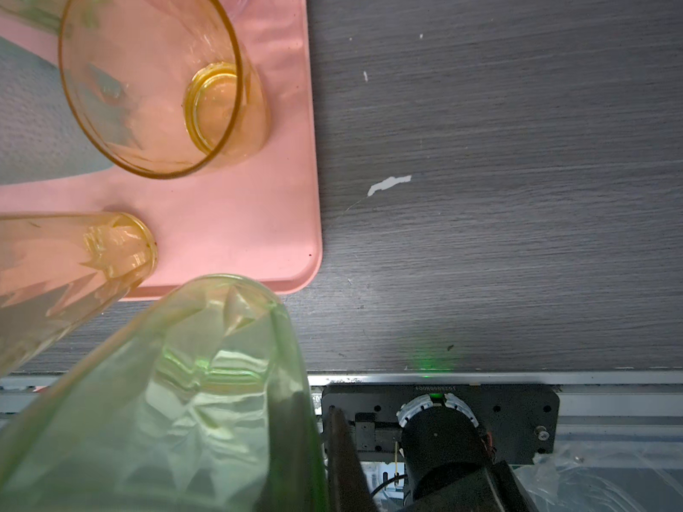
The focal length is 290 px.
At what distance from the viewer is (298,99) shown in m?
0.20

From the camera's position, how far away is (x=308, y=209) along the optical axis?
0.22 meters

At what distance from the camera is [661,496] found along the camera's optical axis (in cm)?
26.6

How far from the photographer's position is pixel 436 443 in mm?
215

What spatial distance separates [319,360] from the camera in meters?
0.26

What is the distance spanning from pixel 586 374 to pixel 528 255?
11.3 cm

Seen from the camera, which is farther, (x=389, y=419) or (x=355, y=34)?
(x=389, y=419)

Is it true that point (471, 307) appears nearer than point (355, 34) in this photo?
No

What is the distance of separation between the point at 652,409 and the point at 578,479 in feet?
0.28

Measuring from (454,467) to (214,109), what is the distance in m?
0.29

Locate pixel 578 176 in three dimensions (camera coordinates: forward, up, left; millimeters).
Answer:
(214, 53, -169)

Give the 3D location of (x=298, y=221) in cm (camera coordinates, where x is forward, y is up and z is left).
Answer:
(22.5, 2.5, 3.5)

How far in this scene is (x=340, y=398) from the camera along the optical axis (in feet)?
0.82

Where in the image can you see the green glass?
(183, 399)

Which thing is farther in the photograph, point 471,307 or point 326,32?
point 471,307

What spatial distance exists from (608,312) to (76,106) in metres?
0.36

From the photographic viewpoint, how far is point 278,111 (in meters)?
0.21

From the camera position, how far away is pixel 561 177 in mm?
214
